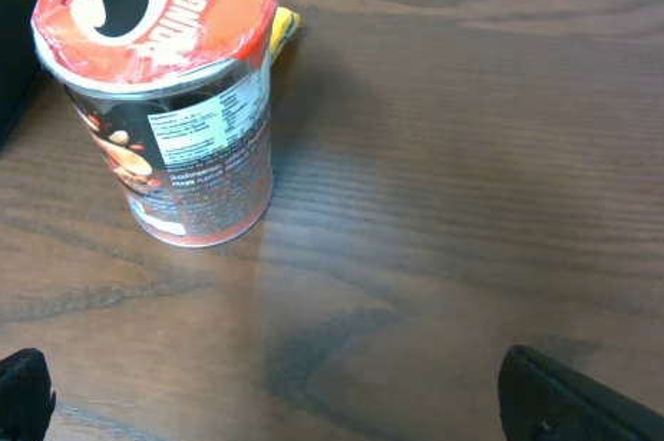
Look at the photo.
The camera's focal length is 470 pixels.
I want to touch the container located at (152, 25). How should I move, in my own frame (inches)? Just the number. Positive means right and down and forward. [-1.2, -2.6, +2.3]
